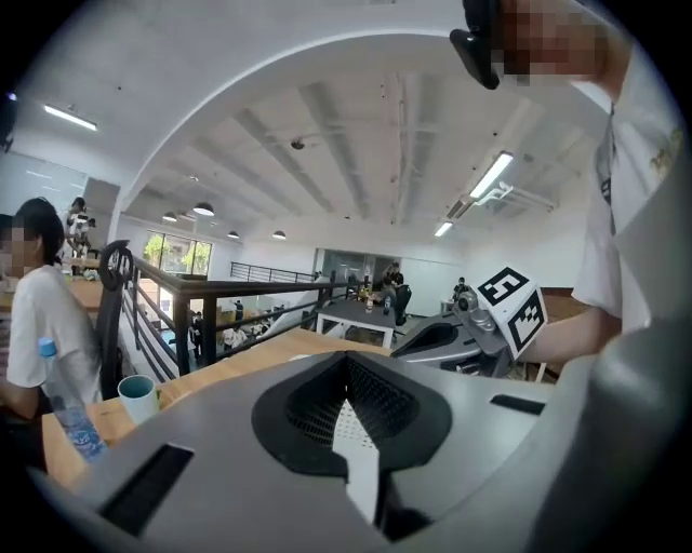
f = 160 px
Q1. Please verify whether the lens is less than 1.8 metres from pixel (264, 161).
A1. Nope

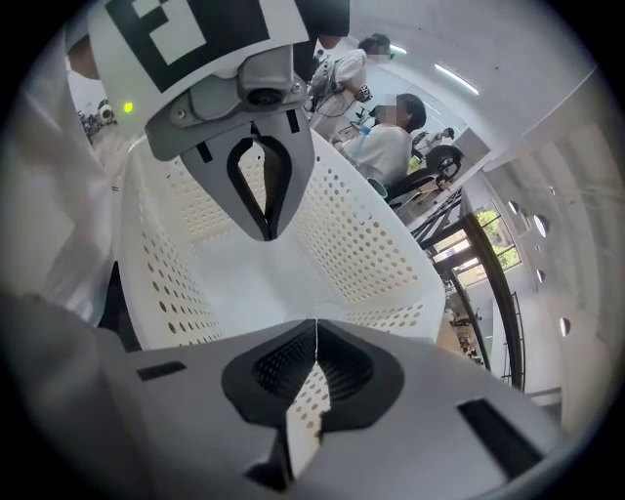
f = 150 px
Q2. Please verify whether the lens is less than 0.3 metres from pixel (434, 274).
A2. Yep

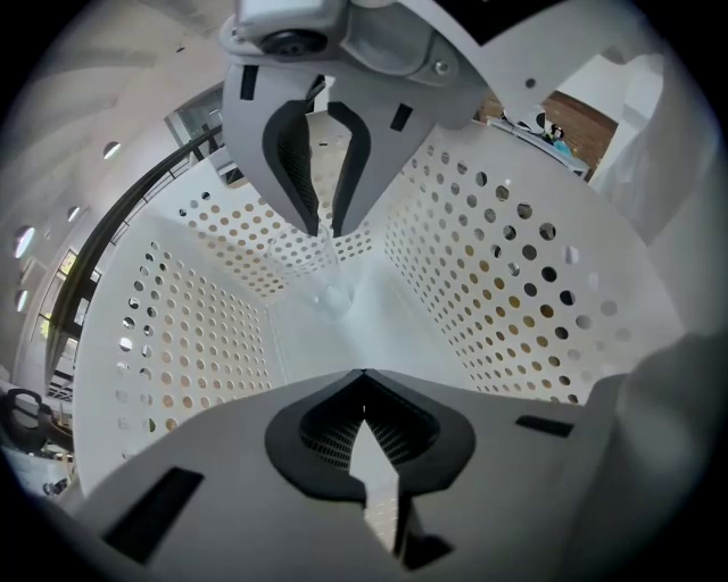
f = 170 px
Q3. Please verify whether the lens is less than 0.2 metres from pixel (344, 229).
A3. Yep

